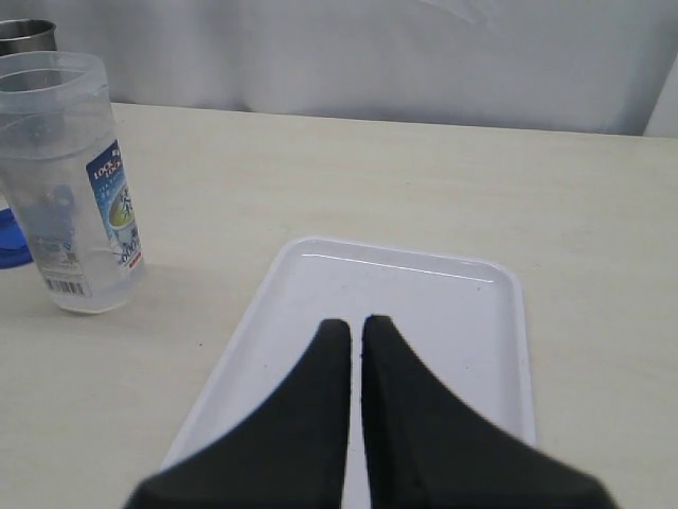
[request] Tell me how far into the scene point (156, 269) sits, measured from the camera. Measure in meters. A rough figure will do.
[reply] 0.45 meters
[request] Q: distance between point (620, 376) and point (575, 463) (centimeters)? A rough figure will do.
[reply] 9 centimeters
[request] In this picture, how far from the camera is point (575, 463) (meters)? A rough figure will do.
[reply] 0.31 meters
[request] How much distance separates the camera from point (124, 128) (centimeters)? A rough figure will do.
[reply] 69 centimeters
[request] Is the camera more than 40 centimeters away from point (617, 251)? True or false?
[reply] true
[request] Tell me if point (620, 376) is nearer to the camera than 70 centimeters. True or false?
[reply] true
